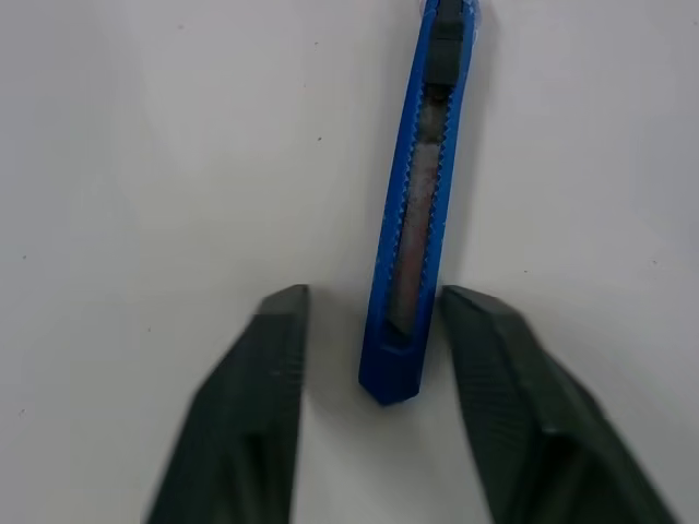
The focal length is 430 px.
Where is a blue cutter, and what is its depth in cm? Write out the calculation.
Position in the image: (406, 270)
Edge pixels: (386, 195), (447, 205)
Span in pixels = sqrt((447 - 386)**2 + (205 - 195)**2) = 62 px
Actual span ~ 1.4 cm
Depth = focal length * actual span / span in pixels = 430 * 1.4 / 62 = 9.7 cm
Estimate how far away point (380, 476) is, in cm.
9.2
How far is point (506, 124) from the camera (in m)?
0.10
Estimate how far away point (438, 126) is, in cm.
10.2
